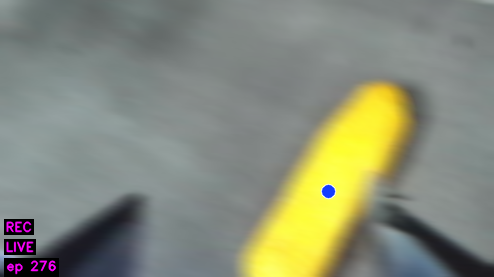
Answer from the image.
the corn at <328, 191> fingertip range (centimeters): 16
